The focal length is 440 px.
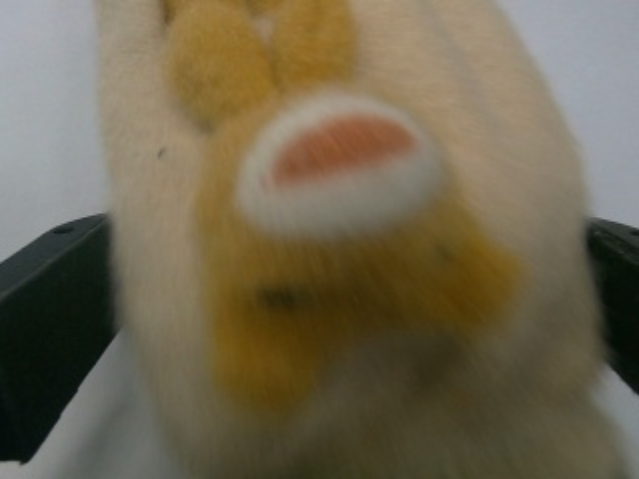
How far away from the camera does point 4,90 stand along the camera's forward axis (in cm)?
11.9

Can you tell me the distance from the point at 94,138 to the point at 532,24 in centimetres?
12.5

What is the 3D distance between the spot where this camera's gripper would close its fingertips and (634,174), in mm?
88

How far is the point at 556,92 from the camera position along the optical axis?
120 millimetres

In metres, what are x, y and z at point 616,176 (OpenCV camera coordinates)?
(0.084, -0.018, 0.122)

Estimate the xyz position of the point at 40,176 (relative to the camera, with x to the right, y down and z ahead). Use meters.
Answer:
(-0.074, -0.017, 0.114)

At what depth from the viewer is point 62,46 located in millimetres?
123

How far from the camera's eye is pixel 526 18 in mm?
122

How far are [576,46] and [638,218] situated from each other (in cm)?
5.4

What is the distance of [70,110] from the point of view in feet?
0.39

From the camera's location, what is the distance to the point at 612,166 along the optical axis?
0.402ft

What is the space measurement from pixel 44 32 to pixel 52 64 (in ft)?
0.04

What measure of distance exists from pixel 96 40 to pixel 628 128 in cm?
15.1

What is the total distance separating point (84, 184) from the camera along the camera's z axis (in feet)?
0.37

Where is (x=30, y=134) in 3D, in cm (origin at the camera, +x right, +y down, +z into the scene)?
(-7.8, -2.9, 11.6)

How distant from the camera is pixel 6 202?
0.368 feet

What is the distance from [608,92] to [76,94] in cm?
15.2

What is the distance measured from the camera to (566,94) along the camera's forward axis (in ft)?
0.41

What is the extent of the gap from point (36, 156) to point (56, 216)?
0.02m
